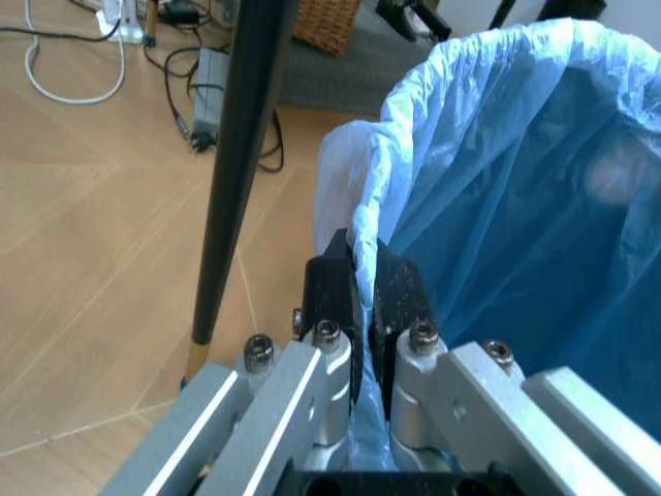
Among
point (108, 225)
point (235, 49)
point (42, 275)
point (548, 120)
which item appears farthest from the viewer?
point (108, 225)

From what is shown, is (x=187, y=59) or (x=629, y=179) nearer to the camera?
(x=629, y=179)

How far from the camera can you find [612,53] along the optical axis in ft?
0.466

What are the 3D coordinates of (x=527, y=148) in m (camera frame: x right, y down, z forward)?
(0.101, -0.038, 0.169)

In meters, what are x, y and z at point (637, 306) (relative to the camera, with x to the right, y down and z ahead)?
(0.166, 0.023, 0.179)

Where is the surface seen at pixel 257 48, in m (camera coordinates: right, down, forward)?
(-0.058, -0.123, 0.272)

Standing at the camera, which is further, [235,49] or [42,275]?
[42,275]

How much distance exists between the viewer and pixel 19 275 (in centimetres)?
50.9

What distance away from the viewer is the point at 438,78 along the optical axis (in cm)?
12.7

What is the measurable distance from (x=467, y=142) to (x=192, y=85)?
2.654 feet

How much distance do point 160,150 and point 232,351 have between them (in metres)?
0.395

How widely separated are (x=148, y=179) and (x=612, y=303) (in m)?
0.739

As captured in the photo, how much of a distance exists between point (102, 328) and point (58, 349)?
5.6 cm

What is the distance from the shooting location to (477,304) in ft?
0.716

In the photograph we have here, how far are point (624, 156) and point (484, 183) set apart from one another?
6.2 cm

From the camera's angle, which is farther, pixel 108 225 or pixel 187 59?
pixel 187 59

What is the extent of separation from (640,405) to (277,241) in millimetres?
614

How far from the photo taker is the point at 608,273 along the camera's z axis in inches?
7.23

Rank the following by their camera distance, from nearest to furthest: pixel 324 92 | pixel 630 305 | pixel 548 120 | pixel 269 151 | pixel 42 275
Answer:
pixel 548 120, pixel 630 305, pixel 42 275, pixel 269 151, pixel 324 92

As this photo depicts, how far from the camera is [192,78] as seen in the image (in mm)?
898

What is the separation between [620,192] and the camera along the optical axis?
168 mm

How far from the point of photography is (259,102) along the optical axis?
0.969ft

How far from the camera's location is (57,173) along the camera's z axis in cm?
61.7
